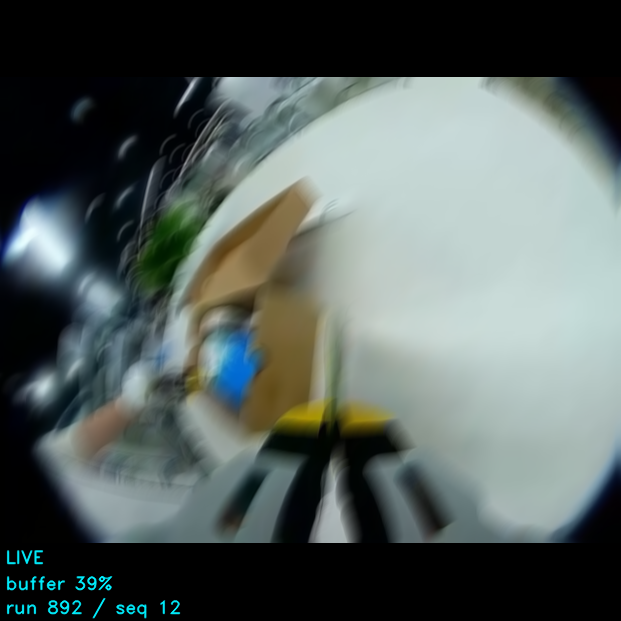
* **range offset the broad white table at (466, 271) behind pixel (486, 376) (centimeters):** 3.3
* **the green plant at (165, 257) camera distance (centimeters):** 54.5
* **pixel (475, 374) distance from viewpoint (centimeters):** 14.7
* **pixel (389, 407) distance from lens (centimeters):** 19.4
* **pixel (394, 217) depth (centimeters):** 24.3
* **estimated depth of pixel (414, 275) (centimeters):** 21.0
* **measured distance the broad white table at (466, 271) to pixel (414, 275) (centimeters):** 5.9
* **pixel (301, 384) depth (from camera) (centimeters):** 23.4
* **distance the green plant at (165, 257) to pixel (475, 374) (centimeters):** 86.0
